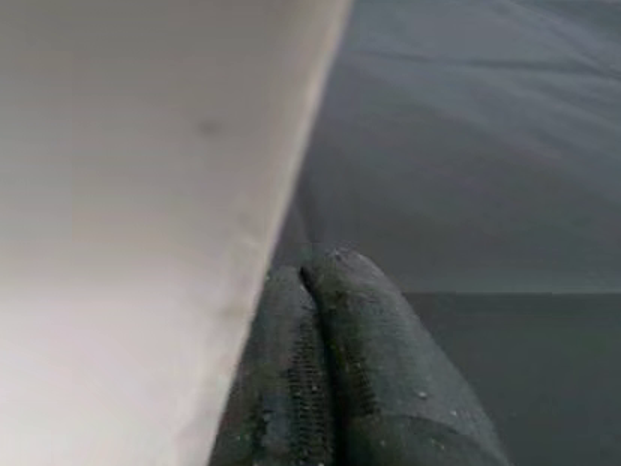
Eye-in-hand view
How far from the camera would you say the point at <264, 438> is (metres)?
0.060

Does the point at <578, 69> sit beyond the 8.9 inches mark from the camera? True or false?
true

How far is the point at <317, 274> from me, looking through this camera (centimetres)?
7.9

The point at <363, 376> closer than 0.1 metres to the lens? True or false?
true

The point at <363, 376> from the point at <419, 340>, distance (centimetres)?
0.8

